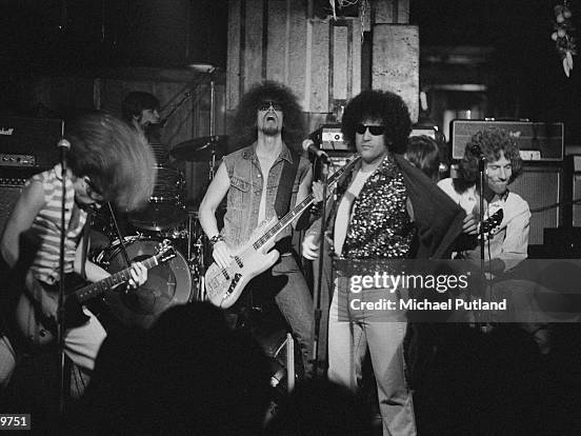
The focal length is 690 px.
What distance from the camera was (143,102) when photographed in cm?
656

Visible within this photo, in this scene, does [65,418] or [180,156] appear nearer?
[65,418]

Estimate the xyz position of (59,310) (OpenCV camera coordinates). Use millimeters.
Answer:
(-1204, 480, 3590)

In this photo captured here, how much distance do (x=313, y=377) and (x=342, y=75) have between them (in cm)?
338

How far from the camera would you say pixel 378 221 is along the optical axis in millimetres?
3758

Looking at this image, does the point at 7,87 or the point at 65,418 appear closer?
the point at 65,418

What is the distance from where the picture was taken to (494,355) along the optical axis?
5152 mm

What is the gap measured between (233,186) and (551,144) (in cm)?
293

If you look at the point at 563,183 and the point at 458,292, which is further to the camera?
the point at 563,183

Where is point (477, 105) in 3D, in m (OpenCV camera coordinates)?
(2.72, -1.63, 10.11)

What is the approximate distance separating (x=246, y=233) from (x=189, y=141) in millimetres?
1588

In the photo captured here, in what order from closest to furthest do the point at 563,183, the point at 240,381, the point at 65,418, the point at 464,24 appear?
the point at 65,418, the point at 240,381, the point at 563,183, the point at 464,24

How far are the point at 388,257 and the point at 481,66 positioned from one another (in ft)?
23.1

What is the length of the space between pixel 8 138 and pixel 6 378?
194 cm

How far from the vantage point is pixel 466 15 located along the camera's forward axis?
8.85m

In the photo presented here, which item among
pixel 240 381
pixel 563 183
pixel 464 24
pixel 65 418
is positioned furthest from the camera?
pixel 464 24

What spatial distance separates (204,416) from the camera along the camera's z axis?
421cm

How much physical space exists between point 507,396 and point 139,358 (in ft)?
8.25

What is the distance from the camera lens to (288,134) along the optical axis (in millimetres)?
5629

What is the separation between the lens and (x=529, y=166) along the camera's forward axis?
6.06 metres

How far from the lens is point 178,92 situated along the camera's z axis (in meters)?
8.02

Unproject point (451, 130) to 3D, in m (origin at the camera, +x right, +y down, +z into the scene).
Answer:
(1.40, -0.77, 6.08)

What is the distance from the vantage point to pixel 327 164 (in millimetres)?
3791
